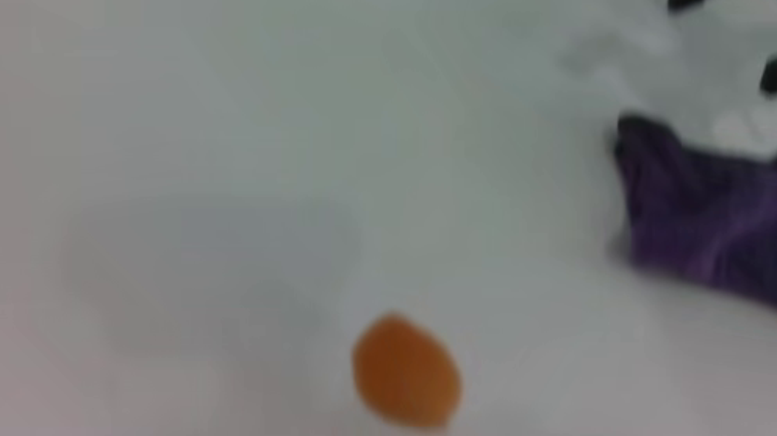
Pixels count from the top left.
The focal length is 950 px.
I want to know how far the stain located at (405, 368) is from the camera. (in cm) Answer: about 33.3 cm
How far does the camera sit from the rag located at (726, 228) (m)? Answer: about 0.434 m
